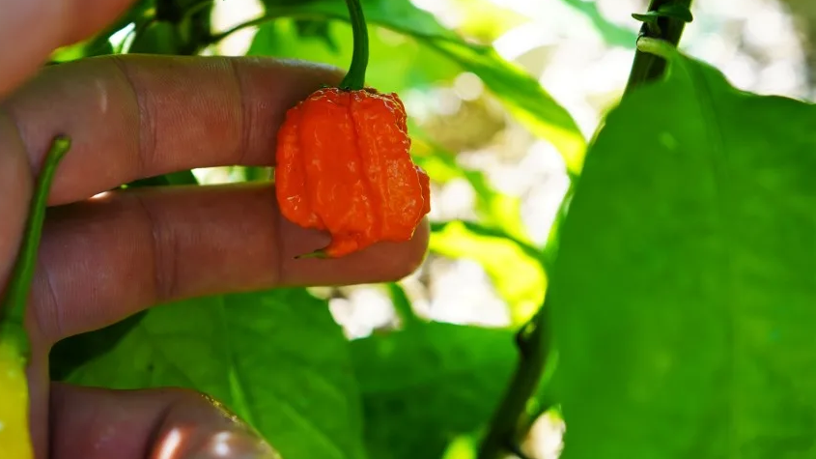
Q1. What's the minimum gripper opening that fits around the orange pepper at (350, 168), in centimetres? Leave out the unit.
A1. 3.2

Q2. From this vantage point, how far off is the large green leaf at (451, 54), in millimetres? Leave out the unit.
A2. 311

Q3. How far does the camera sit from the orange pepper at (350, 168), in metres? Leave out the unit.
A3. 0.257

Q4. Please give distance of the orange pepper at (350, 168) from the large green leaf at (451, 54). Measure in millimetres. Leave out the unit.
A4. 65

